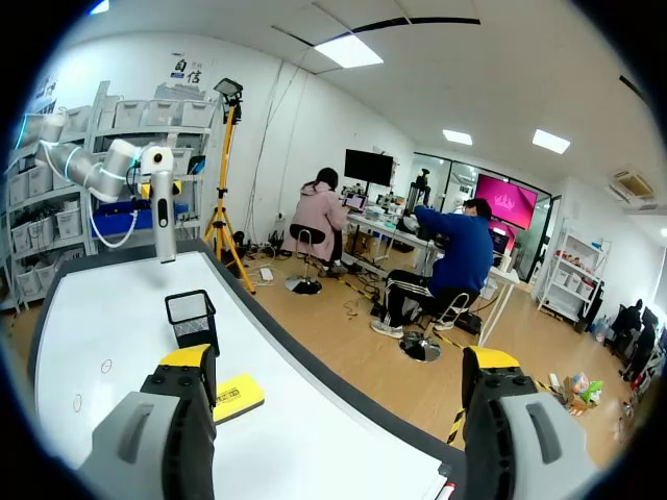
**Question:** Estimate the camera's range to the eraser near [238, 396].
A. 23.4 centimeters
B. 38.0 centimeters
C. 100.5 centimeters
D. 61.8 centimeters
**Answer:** A

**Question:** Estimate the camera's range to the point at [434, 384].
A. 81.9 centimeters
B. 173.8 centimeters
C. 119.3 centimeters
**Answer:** C

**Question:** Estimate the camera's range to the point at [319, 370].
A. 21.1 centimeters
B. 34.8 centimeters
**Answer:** B

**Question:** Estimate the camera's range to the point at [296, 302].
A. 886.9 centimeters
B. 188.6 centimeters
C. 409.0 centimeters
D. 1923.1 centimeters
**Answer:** B

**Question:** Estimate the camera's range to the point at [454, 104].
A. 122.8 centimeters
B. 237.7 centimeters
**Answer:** B

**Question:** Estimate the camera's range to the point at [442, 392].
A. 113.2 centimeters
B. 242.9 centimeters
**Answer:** A

